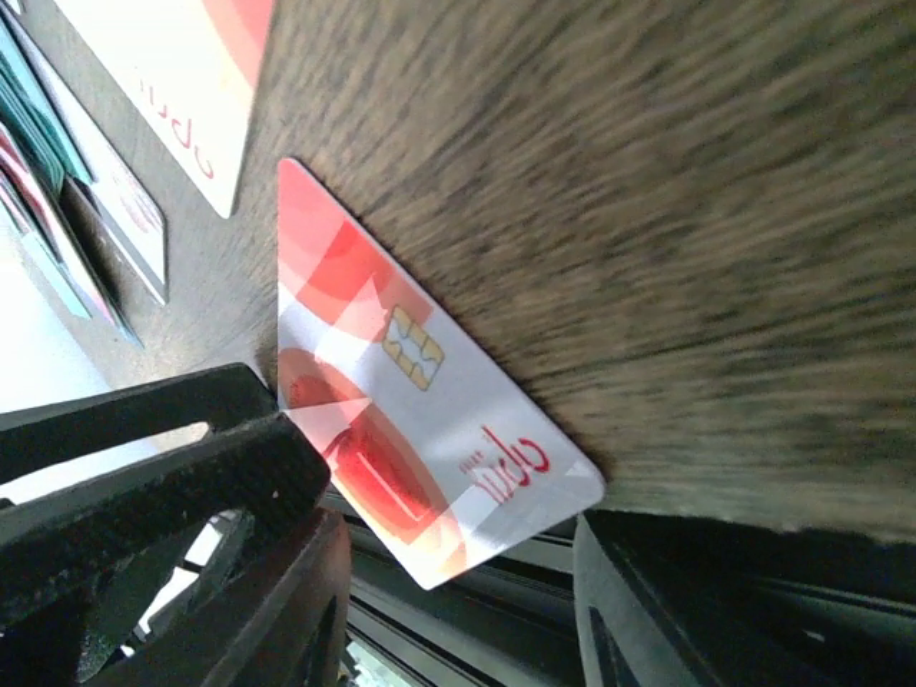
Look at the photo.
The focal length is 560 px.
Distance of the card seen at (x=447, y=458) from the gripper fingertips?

2.3 centimeters

